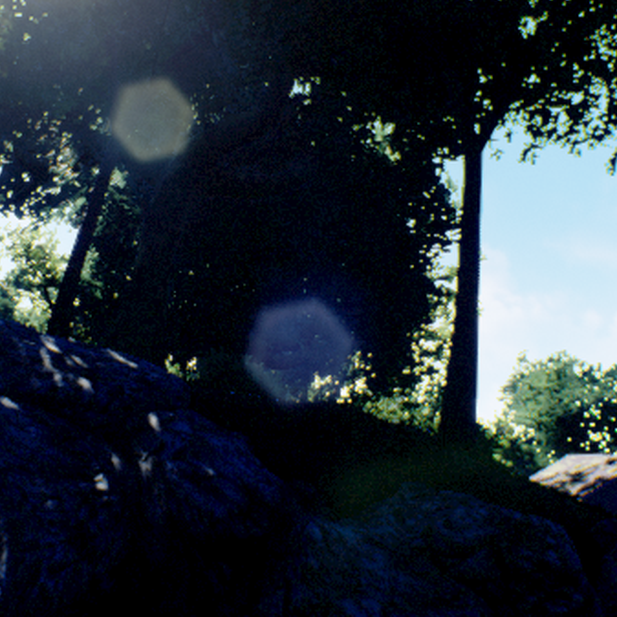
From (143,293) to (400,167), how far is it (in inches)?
514

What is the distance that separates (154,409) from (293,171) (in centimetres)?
2056

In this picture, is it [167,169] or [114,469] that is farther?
[167,169]

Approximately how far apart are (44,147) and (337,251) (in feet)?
59.6

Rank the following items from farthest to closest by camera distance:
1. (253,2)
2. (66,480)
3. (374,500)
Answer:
(253,2) → (374,500) → (66,480)

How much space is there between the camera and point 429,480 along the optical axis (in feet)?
32.8

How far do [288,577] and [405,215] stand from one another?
2714 centimetres

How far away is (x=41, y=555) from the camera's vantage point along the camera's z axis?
5.91m

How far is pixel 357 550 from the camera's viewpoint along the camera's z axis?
7275 mm

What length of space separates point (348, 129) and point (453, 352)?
53.7 feet

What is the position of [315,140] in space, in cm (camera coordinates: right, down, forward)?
(32, -874, 2968)

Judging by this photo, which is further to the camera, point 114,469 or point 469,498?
point 469,498

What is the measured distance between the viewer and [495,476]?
11278mm

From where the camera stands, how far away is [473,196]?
15858 mm

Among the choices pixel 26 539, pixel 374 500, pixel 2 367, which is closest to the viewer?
pixel 26 539

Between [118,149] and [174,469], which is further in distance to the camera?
[118,149]

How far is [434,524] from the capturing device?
8065mm

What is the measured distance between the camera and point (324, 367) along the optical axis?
46.9 m

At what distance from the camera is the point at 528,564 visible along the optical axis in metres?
7.74

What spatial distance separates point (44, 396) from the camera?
299 inches

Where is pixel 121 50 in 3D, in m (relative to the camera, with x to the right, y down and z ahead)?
(-7.56, -10.49, 21.78)

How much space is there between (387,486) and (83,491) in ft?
15.0

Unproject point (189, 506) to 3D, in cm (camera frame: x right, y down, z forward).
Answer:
(-137, 216, 680)
